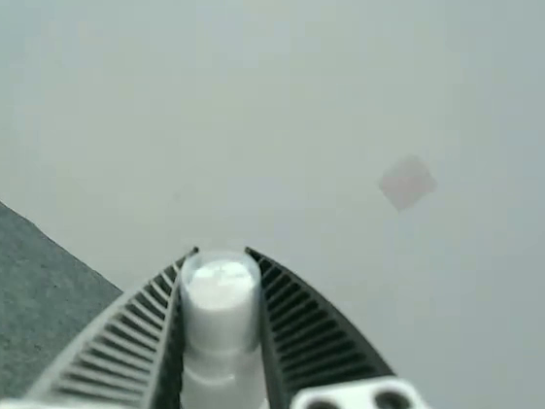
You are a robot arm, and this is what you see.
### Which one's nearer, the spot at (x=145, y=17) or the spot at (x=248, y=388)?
the spot at (x=248, y=388)

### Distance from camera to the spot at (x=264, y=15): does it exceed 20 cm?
yes

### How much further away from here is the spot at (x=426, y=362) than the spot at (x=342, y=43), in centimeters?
11.0 cm

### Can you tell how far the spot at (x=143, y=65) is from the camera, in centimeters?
48.6 cm

